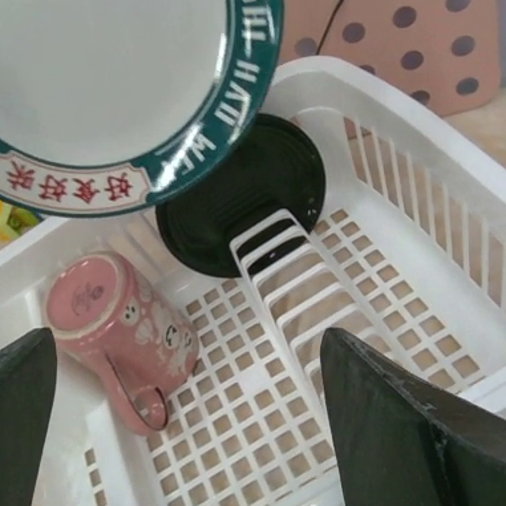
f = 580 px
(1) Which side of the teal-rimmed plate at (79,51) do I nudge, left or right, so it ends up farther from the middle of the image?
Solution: Right.
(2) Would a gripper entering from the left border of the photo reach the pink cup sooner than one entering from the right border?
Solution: Yes.
